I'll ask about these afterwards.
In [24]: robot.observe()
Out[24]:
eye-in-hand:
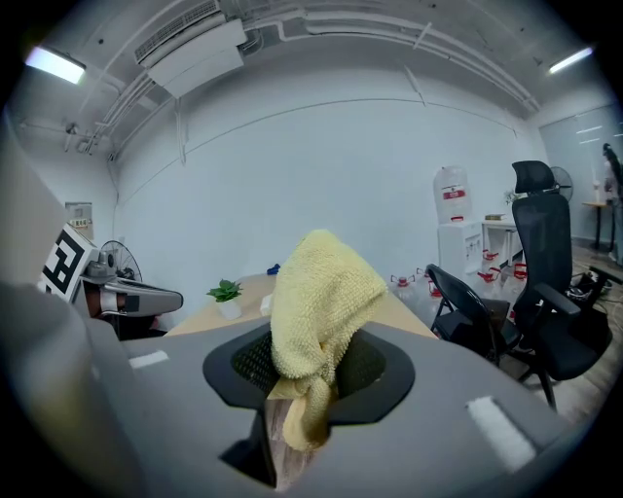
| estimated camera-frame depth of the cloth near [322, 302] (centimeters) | 7.4 |
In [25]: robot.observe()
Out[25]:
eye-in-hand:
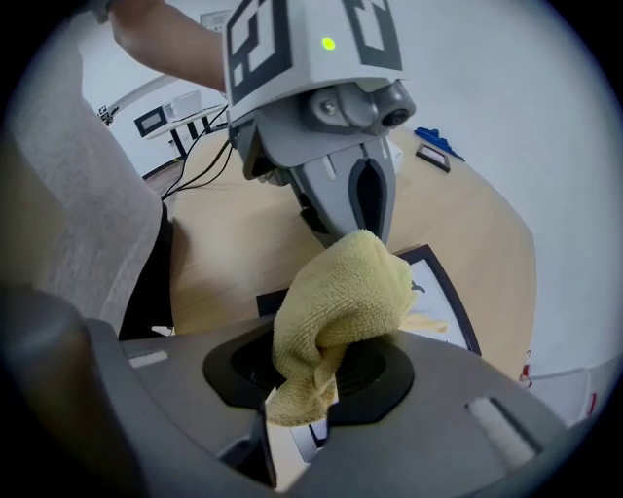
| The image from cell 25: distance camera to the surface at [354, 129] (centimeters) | 6.3 |
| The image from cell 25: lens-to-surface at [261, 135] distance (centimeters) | 4.9 |
